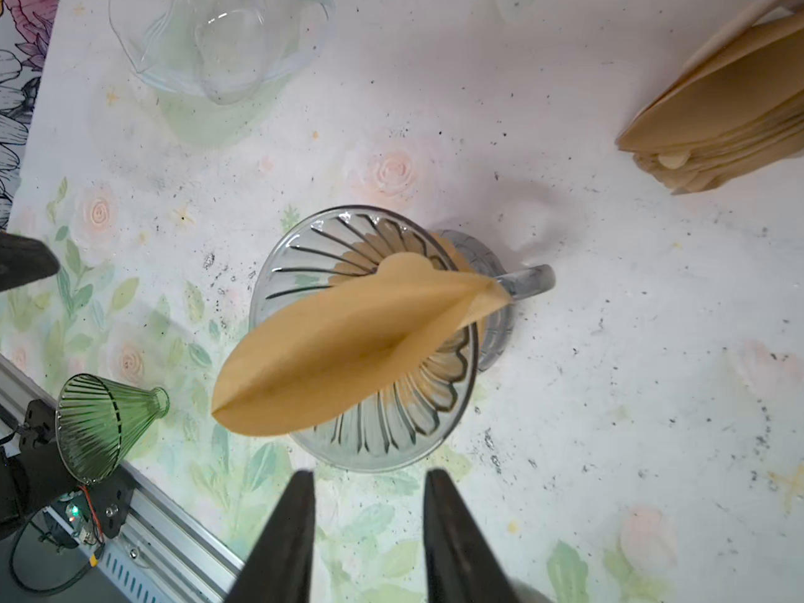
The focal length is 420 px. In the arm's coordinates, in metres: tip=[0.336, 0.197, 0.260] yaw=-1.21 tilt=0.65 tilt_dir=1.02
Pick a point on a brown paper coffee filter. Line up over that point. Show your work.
Brown paper coffee filter: pixel (356, 335)
Going straight down, the gripper lands at: (451, 391)
Gap right in the picture: about -0.026 m
Gap up in the picture: about 0.026 m
Picture right, in the arm's axes = (cos(yaw), sin(yaw)) = (cos(-1.21), sin(-1.21)) = (0.353, -0.936)
Picture up, in the arm's axes = (-sin(yaw), cos(yaw)) = (0.936, 0.353)
Move = gap right * picture right + gap up * picture up = -0.026 * (0.353, -0.936) + 0.026 * (0.936, 0.353) = (0.015, 0.034) m
New position = tip + move = (0.336, 0.197) + (0.015, 0.034) = (0.351, 0.231) m
Distance to move = sqrt(0.015^2 + 0.034^2) = 0.037 m
Lined up before the move (within 0.02 m)? 0.037 >= 0.02, so no
